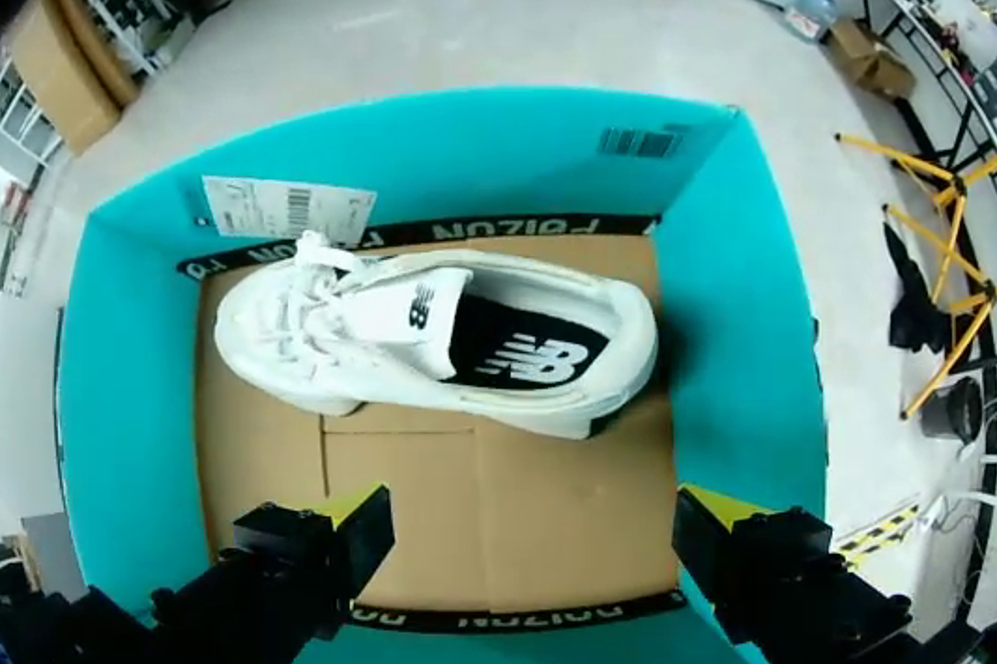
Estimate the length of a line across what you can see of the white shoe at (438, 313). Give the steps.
Actual size ≈ 7.0 cm
Edge pixels: (429, 408), (445, 252)
Size in pixels = √((445 - 429)² + (408 - 252)²) = 157 px
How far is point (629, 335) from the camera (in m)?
0.155
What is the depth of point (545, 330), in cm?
23.0
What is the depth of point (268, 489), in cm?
24.3
